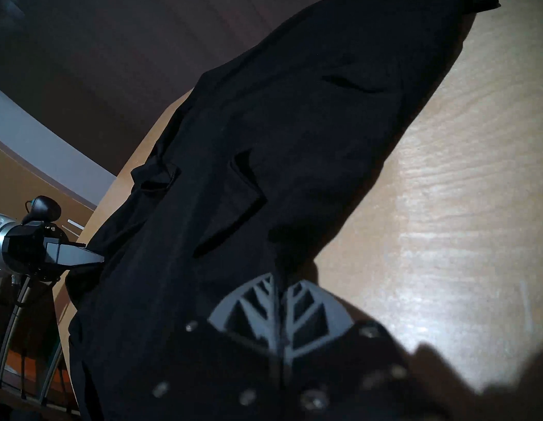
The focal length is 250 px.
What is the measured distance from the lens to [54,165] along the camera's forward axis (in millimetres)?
1227

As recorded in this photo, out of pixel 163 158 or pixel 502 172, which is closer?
pixel 502 172

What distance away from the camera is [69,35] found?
135.3 centimetres

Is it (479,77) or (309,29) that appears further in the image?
(309,29)

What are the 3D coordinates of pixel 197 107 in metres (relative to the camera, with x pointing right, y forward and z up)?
(-0.126, 0.413, 0.173)

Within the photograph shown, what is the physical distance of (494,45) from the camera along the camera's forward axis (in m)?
0.115

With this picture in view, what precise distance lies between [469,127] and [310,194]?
0.083m

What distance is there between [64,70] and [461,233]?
8.943ft

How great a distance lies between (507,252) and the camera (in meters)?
0.072

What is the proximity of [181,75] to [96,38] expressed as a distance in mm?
638

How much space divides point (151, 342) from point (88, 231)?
0.524 metres

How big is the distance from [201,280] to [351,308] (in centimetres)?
9.6

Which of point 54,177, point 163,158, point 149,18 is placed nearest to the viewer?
point 163,158

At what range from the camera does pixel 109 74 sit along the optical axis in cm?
160.7

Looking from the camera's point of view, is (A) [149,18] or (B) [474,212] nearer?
(B) [474,212]

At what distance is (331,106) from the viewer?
0.166m

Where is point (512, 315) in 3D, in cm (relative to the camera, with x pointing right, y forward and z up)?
(7.5, 6.2, -3.3)

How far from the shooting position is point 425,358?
7.3 centimetres

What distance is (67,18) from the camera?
1.205 metres

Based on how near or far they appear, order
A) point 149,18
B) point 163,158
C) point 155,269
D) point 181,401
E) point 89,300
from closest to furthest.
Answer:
1. point 181,401
2. point 155,269
3. point 89,300
4. point 163,158
5. point 149,18

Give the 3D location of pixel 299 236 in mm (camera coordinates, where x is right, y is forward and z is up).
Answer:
(14, 124, -13)

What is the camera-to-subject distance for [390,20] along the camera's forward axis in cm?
17.5

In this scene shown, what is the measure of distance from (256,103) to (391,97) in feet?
0.516
